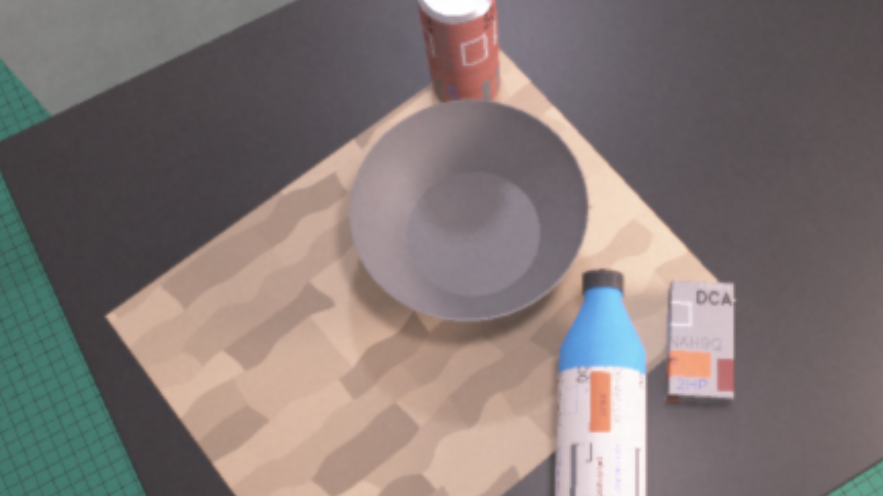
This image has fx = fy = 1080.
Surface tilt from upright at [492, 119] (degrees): 29
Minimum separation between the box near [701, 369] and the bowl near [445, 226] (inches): 2.9
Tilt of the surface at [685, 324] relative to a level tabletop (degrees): 0
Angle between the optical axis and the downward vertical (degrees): 21
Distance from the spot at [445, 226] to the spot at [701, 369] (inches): 8.4
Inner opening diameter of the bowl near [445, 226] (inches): 6.5
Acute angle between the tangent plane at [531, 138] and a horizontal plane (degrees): 60
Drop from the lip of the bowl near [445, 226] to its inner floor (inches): 2.0
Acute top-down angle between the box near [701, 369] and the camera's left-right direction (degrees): 84
